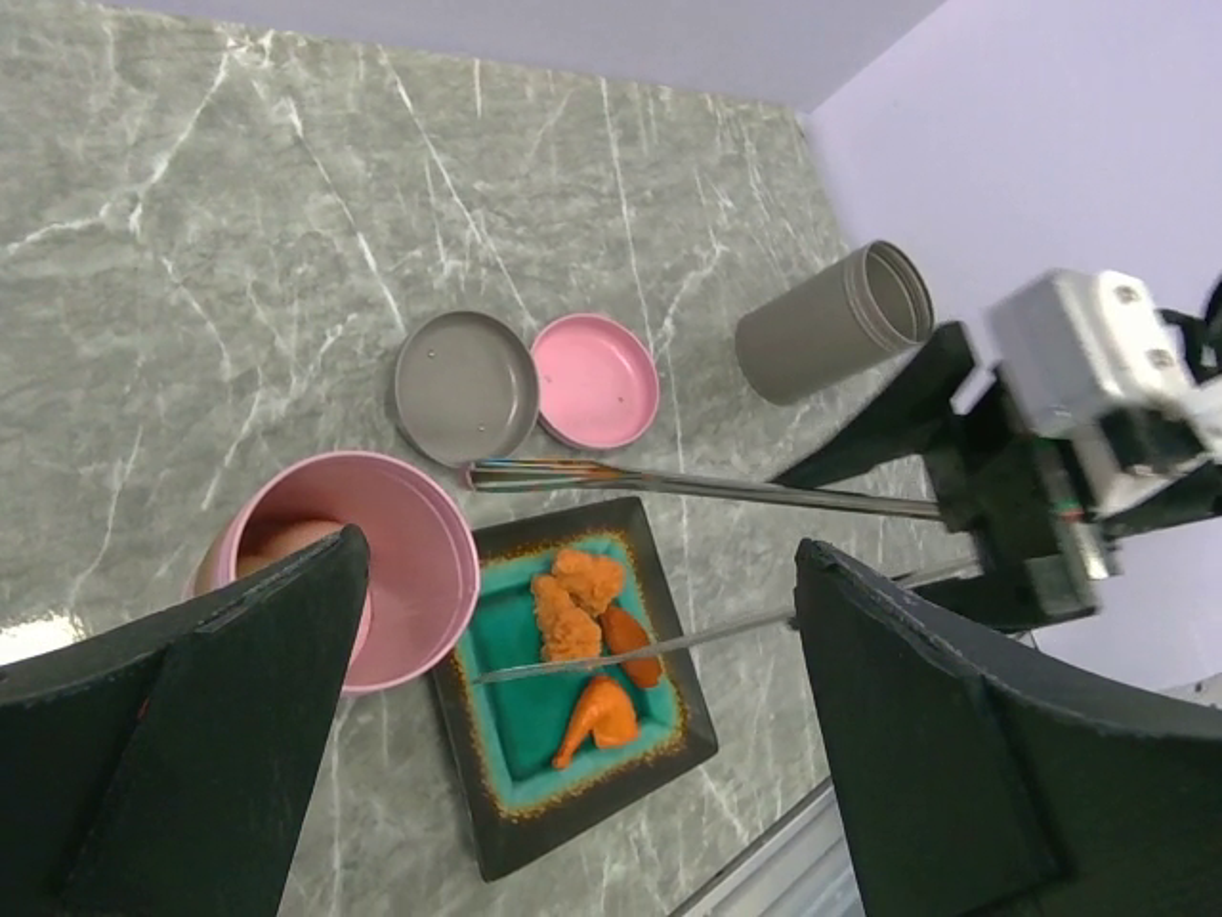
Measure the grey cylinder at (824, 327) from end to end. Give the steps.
Real size ~ 18.5 cm
Edges: (741, 369), (921, 279)
Size in pixels = sqrt((921 - 741)**2 + (369 - 279)**2) = 201 px
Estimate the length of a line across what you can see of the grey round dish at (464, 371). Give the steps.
Real size ~ 10.7 cm
Edges: (393, 401), (535, 372)
Size in pixels = sqrt((535 - 393)**2 + (401 - 372)**2) = 145 px
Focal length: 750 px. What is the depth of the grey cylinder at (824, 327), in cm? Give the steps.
Depth = focal length * real size / size in pixels = 750 * 18.5 / 201 = 69.0 cm
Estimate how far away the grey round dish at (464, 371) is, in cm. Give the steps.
Depth = focal length * real size / size in pixels = 750 * 10.7 / 145 = 55.3 cm
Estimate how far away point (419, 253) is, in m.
0.56
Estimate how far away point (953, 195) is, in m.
0.88
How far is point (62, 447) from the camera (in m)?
0.40
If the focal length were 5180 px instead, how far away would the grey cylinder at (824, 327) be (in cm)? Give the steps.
Depth = focal length * real size / size in pixels = 5180 * 18.5 / 201 = 476.8 cm
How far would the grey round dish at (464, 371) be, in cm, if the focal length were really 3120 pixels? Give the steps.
Depth = focal length * real size / size in pixels = 3120 * 10.7 / 145 = 230.2 cm
